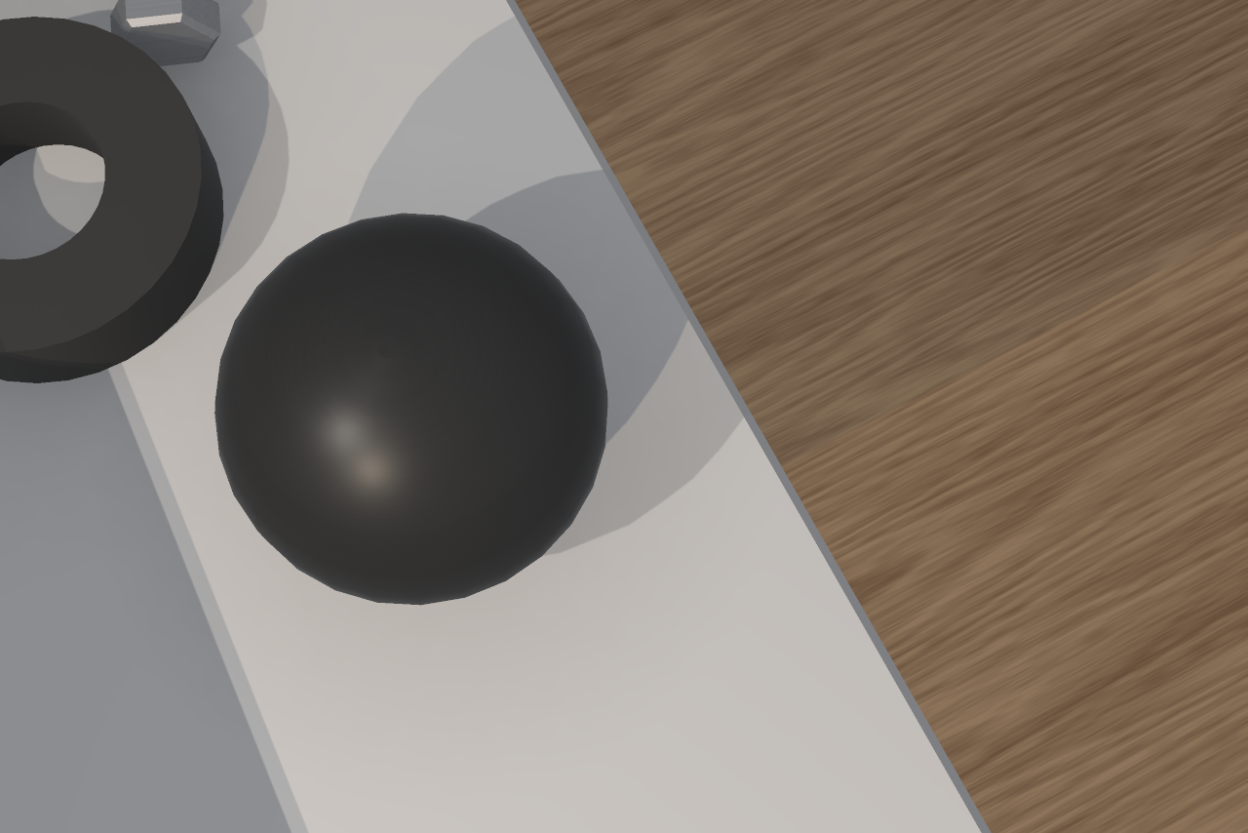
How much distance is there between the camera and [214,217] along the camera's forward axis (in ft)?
1.112

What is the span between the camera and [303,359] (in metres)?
0.270

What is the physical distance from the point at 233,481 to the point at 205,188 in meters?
0.072

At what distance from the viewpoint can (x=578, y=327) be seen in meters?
0.289

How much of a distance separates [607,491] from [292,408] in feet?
0.258

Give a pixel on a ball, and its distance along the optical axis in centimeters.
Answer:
(410,409), 26.6 centimeters

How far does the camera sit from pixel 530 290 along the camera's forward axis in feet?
0.927

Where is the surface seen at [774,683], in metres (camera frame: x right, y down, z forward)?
(0.028, 0.049, 0.320)

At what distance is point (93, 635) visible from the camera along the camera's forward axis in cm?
32.2

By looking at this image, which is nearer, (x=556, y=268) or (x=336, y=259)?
(x=336, y=259)

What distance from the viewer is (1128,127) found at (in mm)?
1353

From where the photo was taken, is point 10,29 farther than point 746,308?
No

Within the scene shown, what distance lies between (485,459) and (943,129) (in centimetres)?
113.8

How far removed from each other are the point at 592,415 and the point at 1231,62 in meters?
1.216

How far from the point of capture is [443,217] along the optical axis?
29.5 cm

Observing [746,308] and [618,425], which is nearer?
[618,425]

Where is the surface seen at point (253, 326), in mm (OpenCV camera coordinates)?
(-59, -14, 280)

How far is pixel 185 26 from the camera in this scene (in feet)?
1.115
